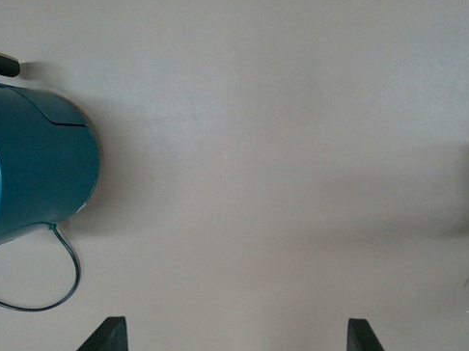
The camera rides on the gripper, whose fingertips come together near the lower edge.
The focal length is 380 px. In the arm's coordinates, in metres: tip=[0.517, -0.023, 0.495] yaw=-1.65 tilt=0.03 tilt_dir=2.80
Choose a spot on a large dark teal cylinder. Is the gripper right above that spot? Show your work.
Large dark teal cylinder: at (24, 154)
Going straight down, the gripper lands at: (257, 204)
Offset right in the picture ≈ -0.272 m
Offset up in the picture ≈ 0.092 m
Picture right, in the arm's axes = (cos(yaw), sin(yaw)) = (cos(-1.65), sin(-1.65)) = (-0.079, -0.997)
Picture up, in the arm's axes = (-sin(yaw), cos(yaw)) = (0.997, -0.079)
Move = offset right × picture right + offset up × picture up = -0.272 × (-0.079, -0.997) + 0.092 × (0.997, -0.079) = (0.113, 0.264) m
New position = tip + move = (0.517, -0.023) + (0.113, 0.264) = (0.630, 0.241) m
Length of the move = √(0.113² + 0.264²) = 0.287 m
Lined up (within 0.02 m)? 0.287 ≥ 0.02, so no
